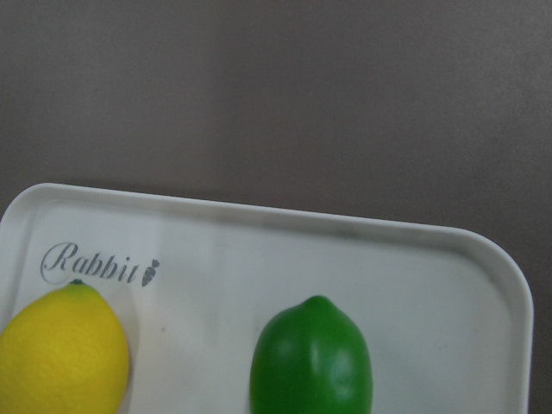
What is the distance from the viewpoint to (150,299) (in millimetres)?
233

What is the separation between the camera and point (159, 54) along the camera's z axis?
0.874 ft

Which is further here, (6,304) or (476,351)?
(6,304)

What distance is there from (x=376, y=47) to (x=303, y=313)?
0.15 meters

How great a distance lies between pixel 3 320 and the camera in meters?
0.26

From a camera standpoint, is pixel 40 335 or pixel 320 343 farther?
pixel 40 335

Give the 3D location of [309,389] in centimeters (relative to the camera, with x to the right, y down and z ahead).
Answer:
(1.2, 7.0, 15.3)

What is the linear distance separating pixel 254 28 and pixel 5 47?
0.686ft

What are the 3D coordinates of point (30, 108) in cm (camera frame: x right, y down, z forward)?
(-18.1, -7.2, 29.2)

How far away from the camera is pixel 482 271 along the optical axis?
0.608ft

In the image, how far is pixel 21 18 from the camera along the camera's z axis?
1.023 ft

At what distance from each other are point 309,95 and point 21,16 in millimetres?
249

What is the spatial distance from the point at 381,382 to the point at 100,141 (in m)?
0.23

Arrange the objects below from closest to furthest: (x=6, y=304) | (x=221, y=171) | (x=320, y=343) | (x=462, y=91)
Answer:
1. (x=320, y=343)
2. (x=462, y=91)
3. (x=221, y=171)
4. (x=6, y=304)

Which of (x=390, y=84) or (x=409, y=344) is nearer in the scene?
(x=409, y=344)

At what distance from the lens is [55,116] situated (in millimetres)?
283

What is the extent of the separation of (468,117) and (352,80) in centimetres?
6.4

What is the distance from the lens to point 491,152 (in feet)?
0.65

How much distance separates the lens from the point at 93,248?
251 millimetres

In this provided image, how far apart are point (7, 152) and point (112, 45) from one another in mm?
110

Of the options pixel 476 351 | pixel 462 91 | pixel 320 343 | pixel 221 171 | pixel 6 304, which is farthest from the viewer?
pixel 6 304

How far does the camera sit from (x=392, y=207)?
20.5cm

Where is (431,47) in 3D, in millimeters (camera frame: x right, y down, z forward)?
(83, -85, 214)
